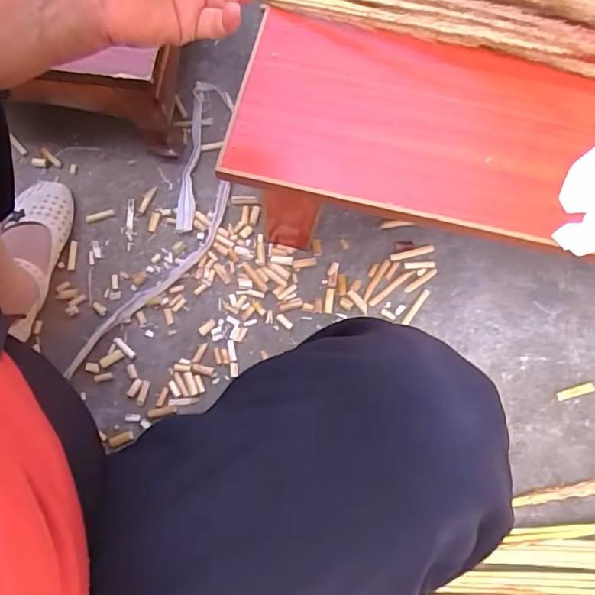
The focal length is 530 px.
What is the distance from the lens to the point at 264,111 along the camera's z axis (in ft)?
1.616

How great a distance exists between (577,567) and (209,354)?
1.634 ft

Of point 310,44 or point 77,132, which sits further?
point 77,132

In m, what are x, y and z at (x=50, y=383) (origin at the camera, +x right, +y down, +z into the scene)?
(-0.176, 0.060, 0.390)

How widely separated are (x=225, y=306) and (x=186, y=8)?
40.6 cm

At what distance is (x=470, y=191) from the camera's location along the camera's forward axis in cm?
47.8

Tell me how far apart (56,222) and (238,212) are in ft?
0.777

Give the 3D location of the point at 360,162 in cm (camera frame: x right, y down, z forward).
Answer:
(5.9, -12.7, 48.9)

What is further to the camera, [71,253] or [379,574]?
[71,253]

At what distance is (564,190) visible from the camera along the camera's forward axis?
1.558ft

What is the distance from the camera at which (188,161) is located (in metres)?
0.746

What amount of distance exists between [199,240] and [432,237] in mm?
320

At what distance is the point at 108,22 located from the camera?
0.320m

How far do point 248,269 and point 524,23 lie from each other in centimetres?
42.7

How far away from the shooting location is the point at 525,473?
2.181ft

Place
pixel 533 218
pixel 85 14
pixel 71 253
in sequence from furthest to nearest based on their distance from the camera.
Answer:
pixel 71 253
pixel 533 218
pixel 85 14

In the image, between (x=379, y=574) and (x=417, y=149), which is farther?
(x=417, y=149)

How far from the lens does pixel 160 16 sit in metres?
0.332

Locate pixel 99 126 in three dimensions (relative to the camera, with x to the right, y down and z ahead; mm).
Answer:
(-276, -240, 733)

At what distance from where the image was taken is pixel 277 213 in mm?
728

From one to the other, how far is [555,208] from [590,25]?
18.1 centimetres

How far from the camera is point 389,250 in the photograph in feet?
2.403

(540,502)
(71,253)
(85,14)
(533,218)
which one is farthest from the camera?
(71,253)
